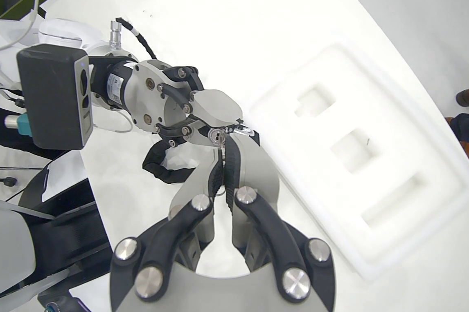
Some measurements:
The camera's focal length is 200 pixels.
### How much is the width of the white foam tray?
28.8 cm.

